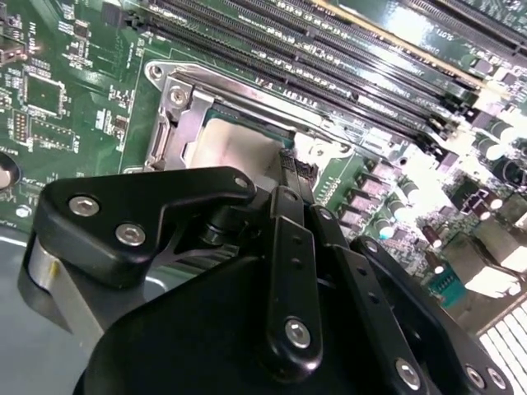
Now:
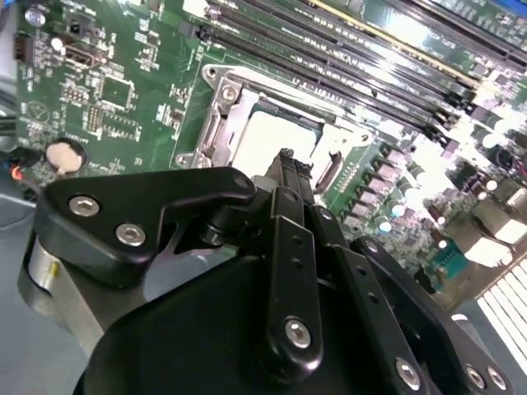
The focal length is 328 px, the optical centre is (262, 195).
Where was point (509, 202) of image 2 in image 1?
[516, 224]
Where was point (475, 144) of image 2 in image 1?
[477, 155]
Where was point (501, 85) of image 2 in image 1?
[509, 86]
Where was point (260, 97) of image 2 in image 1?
[216, 100]
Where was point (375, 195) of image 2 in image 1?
[360, 215]
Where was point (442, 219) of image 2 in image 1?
[438, 242]
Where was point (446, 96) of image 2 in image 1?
[442, 99]
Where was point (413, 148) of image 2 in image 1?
[404, 160]
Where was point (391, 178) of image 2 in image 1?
[378, 195]
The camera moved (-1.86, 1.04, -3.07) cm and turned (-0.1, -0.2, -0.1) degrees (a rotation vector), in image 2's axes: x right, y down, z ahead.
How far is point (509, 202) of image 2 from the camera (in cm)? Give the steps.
In image 1: (516, 224)
Lens distortion: small
Corrected for the turn = (516, 224) rotated by (0.1, 0.2, 0.1) degrees = (518, 224)
Shift in y = 224 - 202 = 22 px
Pixels from centre = 224 - 195 = 29 px
Depth = (focal length * move down - pixels from centre * move ahead) / shift = (328 * 1.04 - 29 * (-3.07)) / 22 = (341.12 - (-89.03)) / 22 = 430.15 / 22 = 19.6 cm
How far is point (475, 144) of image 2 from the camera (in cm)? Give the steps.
In image 1: (477, 155)
Lens distortion: small
Corrected for the turn = (477, 155) rotated by (0.1, 0.2, 0.1) degrees = (479, 155)
Shift in y = 155 - 144 = 11 px
Pixels from centre = 155 - 195 = -40 px
Depth = (focal length * move down - pixels from centre * move ahead) / shift = (328 * 1.04 - (-40) * (-3.07)) / 11 = (341.12 - 122.8) / 11 = 218.32 / 11 = 19.8 cm
